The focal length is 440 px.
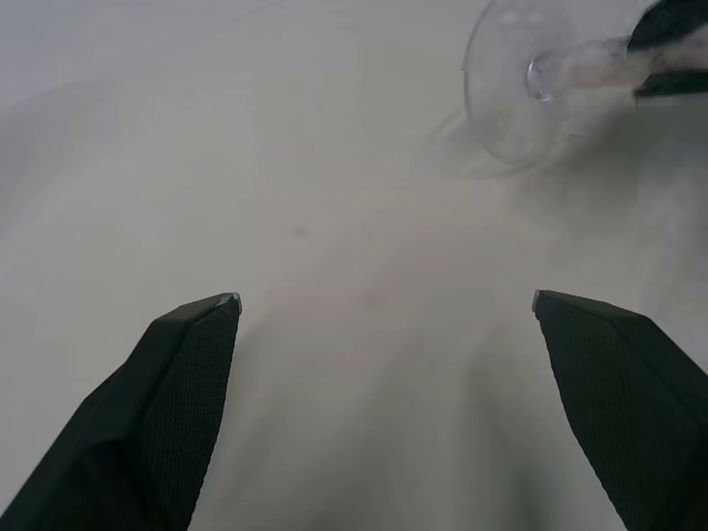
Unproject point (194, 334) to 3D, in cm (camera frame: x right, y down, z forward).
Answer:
(-2.8, 1.2, 7.6)

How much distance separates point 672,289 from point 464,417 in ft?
0.308

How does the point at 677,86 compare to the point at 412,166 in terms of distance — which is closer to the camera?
the point at 677,86

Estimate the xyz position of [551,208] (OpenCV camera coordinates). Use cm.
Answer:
(8.1, -2.4, 18.0)

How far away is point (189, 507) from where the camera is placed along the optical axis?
69mm

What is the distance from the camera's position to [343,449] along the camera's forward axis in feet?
0.375

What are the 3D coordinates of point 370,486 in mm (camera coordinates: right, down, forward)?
(4, 55, 110)

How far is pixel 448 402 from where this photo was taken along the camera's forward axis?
12.6 cm

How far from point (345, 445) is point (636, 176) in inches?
6.84

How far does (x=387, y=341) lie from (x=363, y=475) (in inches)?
1.59

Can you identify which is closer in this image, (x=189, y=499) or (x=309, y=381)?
(x=189, y=499)

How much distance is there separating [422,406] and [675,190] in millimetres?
154

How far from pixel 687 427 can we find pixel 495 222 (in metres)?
0.122

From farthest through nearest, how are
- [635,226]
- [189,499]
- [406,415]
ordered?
[635,226]
[406,415]
[189,499]

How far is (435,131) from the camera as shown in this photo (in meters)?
0.209

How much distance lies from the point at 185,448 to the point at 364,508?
0.183 feet

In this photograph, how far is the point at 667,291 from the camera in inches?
6.03

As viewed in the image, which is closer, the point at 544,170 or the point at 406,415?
the point at 406,415

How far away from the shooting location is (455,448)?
0.387 feet

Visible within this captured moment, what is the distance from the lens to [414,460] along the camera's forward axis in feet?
0.381

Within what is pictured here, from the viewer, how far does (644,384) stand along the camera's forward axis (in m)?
0.066

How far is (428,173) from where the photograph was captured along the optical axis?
0.626 ft

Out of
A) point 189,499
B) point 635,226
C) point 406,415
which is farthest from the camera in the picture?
point 635,226
